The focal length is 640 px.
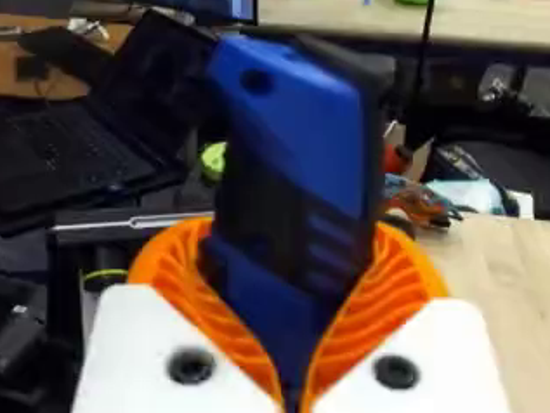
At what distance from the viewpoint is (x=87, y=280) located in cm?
25.5

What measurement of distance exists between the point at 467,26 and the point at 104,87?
143.1cm

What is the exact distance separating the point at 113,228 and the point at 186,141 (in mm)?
647

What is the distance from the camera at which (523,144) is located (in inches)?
81.65

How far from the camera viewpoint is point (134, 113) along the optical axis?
97.7 cm

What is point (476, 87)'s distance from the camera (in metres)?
2.474

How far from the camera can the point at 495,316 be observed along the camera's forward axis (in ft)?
2.294

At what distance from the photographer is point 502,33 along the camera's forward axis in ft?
6.686

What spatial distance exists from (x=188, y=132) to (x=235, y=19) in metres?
0.543

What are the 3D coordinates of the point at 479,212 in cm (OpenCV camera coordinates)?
(28.6, 0.8, 88.7)

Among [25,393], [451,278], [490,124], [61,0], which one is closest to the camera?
[25,393]

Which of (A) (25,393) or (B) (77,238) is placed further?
(A) (25,393)

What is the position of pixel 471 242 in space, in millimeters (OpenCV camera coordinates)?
(254, 46, 823)

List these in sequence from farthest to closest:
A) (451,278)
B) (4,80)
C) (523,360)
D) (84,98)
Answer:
(4,80) → (84,98) → (451,278) → (523,360)

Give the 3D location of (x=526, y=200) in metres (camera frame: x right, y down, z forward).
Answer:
(0.431, -0.011, 1.089)

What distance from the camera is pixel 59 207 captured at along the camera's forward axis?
81.1 cm

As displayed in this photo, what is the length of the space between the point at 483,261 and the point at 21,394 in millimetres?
596

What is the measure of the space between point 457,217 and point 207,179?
1.079 ft

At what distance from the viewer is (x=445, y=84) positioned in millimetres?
2406

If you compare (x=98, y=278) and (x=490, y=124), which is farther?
(x=490, y=124)

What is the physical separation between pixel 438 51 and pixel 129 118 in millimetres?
1322

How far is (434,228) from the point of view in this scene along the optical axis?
0.829m
